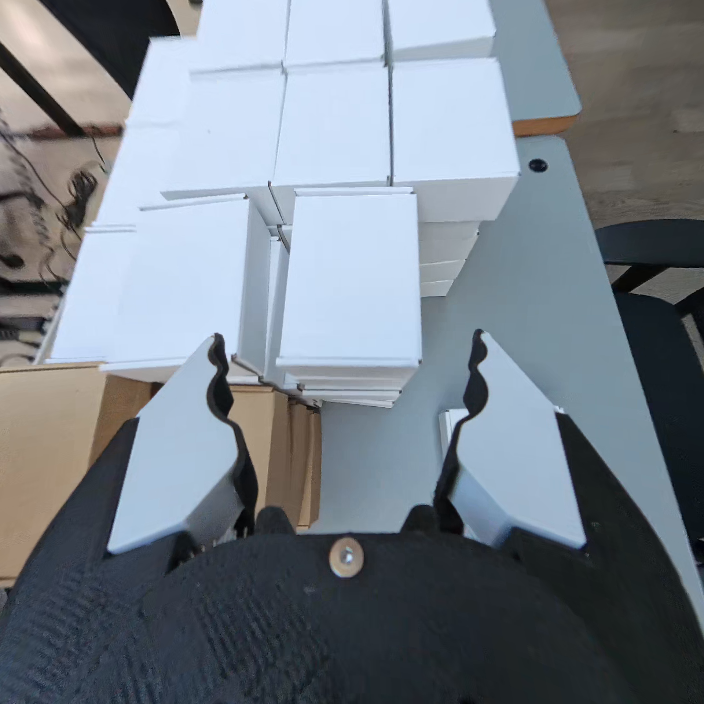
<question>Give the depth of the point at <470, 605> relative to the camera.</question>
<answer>Maybe 45 millimetres.</answer>
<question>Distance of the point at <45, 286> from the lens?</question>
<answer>The point at <45, 286> sits about 1403 millimetres away.</answer>
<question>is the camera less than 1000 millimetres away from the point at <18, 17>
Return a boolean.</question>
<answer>False</answer>
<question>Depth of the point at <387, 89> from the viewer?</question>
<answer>About 292 millimetres from the camera.</answer>
